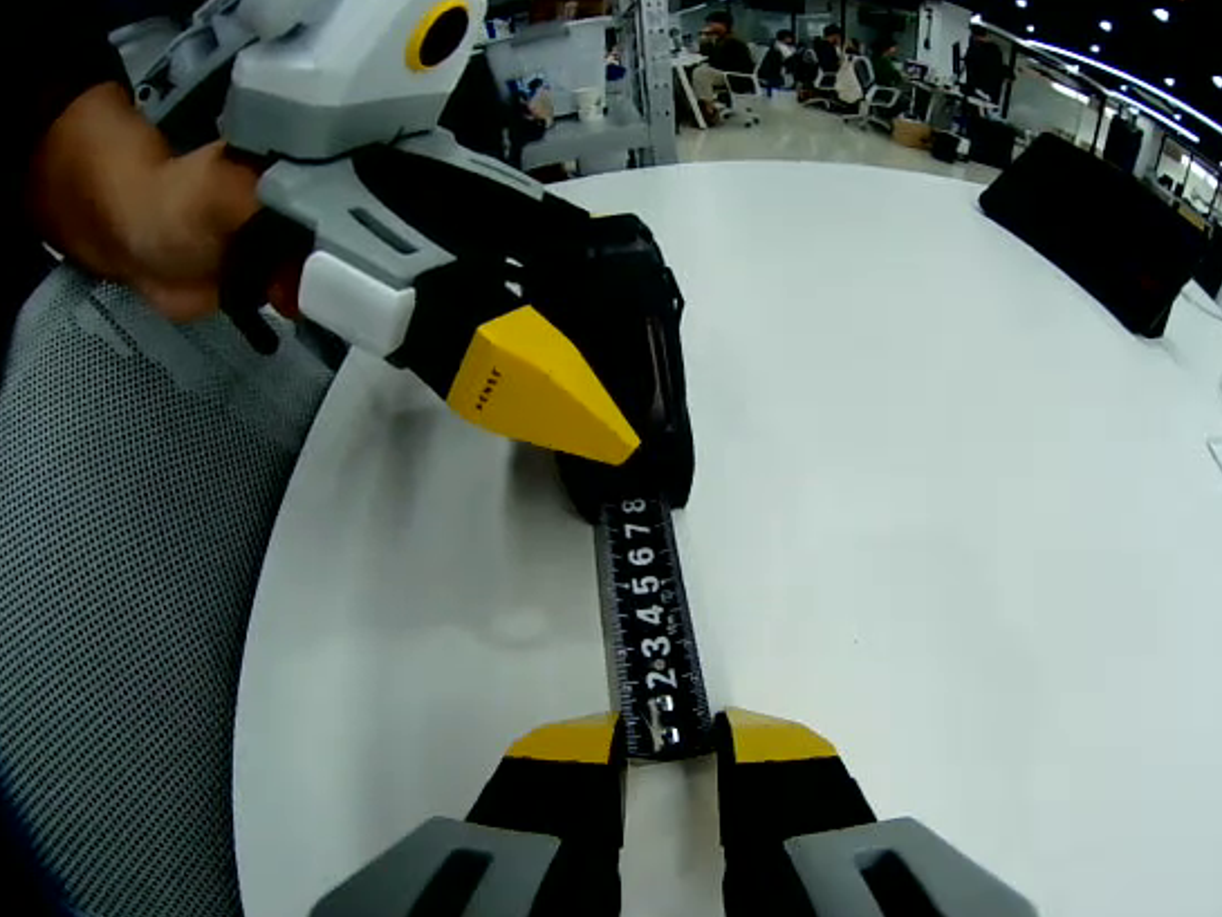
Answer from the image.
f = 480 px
Would a ruler show the black tape measure near 655,678 as wider than 1 centimetre? (Y/N)
Y
From the camera, how far is the black tape measure near 655,678, in centimeters? Say it as you would aloud.
twelve centimetres
